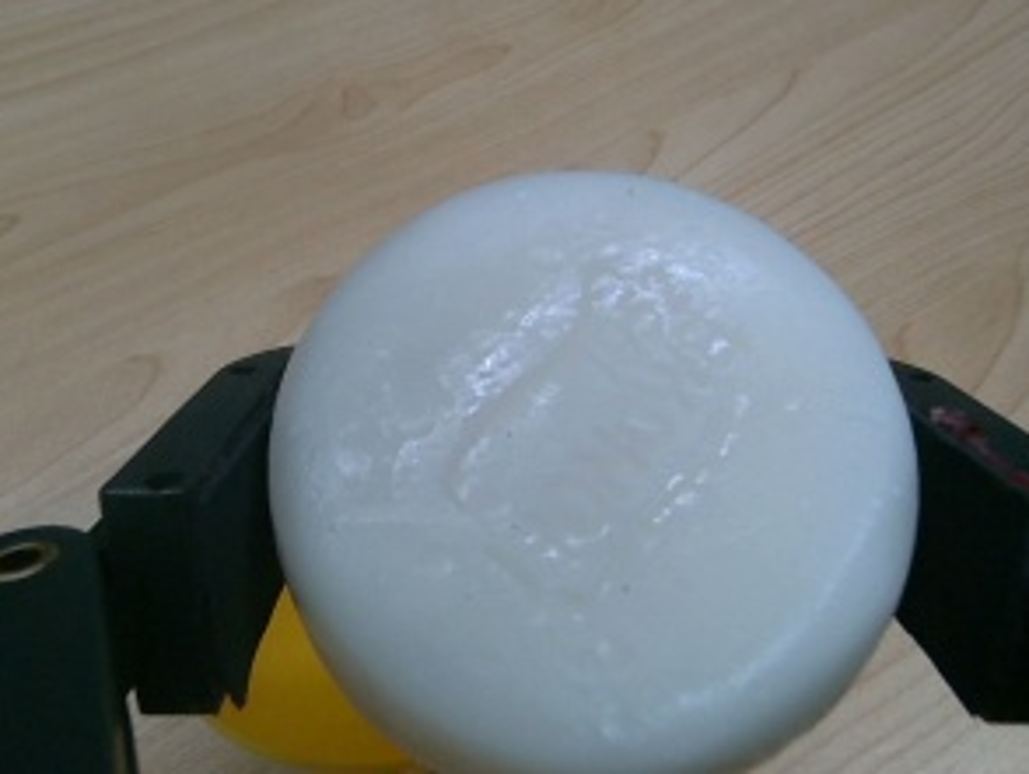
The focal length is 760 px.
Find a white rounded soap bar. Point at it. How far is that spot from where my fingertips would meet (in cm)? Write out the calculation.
Where the fingertips would meet: pixel (558, 404), depth ~ 11.4 cm
White rounded soap bar: pixel (593, 457), depth ~ 7.0 cm
Ahead = object depth - fingertip depth = 7.0 - 11.4 = -4.4 cm
Right of the fingertips ~ 0.0 cm
Down from the fingertips ~ 0.2 cm
Total distance = sqrt(ahead**2 + right**2 + down**2) = sqrt((-4.4)**2 + 0.0**2 + 0.2**2) = 4.4 cm
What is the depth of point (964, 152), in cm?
25.6
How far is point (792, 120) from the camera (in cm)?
25.7
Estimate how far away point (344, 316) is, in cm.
7.9
